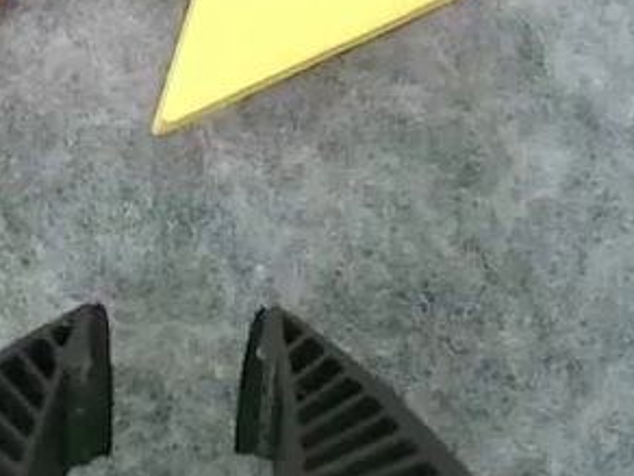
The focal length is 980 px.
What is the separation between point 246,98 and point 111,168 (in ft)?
0.091

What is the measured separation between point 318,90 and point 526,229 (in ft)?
0.150

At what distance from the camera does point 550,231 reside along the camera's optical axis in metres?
0.187

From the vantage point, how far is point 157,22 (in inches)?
6.61

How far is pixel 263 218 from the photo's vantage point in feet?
0.550

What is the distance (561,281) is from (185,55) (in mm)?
79

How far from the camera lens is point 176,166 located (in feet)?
0.538

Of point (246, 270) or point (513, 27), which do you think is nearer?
point (246, 270)

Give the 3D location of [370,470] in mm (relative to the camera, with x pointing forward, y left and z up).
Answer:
(106, -5, -24)

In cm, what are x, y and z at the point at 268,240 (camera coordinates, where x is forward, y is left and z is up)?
(16.7, 0.8, 0.0)

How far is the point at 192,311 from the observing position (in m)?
0.160

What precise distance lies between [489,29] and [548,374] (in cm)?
6.5

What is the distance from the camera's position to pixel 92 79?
0.530 feet

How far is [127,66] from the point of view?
164 mm

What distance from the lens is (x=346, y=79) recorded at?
0.587 feet

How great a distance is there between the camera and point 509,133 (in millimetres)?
189

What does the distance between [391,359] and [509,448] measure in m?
0.025

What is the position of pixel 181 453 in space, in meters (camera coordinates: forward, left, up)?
(0.154, 0.021, -0.034)

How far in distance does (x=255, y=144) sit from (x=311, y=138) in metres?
0.011
